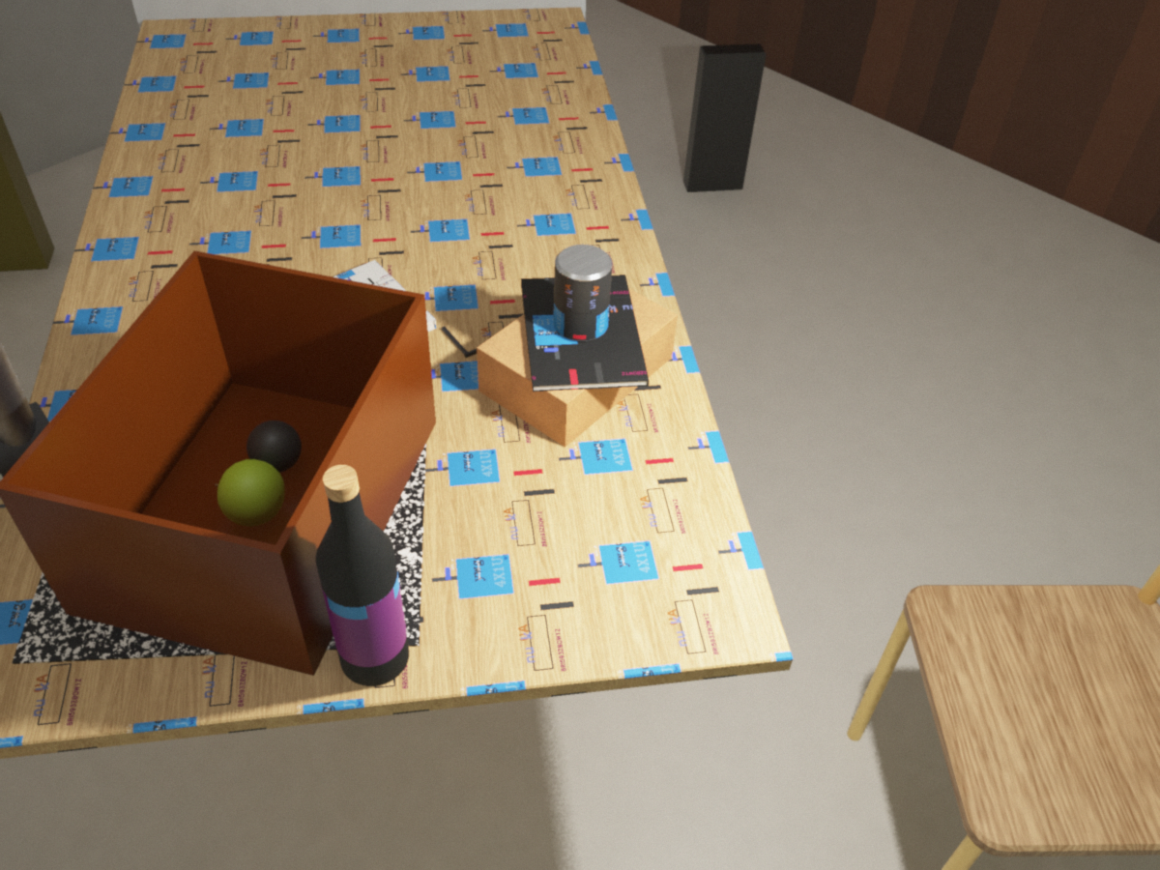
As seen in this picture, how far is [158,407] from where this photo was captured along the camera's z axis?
4.194ft

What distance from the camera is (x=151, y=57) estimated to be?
6.824 ft

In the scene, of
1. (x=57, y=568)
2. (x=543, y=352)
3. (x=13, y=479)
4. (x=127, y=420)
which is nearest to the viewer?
(x=13, y=479)

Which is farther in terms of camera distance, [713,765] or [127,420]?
[713,765]

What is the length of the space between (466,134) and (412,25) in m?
0.45

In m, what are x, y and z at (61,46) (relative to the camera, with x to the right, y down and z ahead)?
(-1.526, -1.142, 3.104)

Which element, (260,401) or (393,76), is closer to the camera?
(260,401)

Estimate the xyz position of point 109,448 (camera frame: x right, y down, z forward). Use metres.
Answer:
(-0.533, 0.015, 1.196)

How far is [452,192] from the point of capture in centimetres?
179.7

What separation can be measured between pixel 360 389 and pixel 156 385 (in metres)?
0.25

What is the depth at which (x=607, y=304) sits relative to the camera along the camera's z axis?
138.3cm

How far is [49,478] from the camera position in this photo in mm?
1100

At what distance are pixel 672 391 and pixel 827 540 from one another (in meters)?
1.03

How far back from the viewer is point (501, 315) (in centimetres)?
158.0

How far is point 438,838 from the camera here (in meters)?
1.87

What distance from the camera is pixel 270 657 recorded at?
1145 millimetres

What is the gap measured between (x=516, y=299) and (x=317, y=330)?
0.37m
